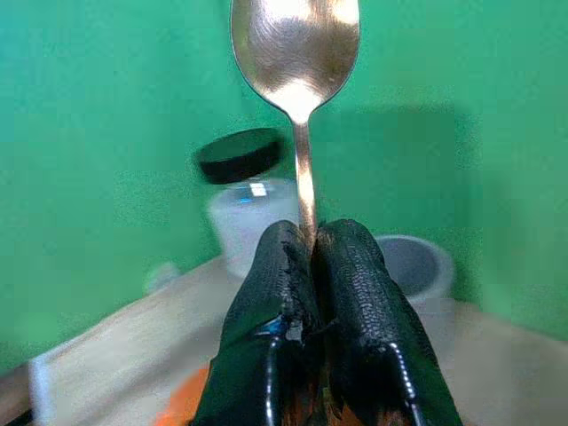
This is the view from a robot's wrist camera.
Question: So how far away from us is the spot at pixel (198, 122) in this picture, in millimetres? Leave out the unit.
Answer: 429

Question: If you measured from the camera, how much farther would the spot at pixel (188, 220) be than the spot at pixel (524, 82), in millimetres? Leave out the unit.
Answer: 254

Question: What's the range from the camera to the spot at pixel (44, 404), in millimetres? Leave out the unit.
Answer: 342

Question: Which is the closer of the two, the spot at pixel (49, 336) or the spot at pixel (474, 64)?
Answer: spot at pixel (474, 64)

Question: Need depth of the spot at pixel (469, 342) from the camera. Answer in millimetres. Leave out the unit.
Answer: 284

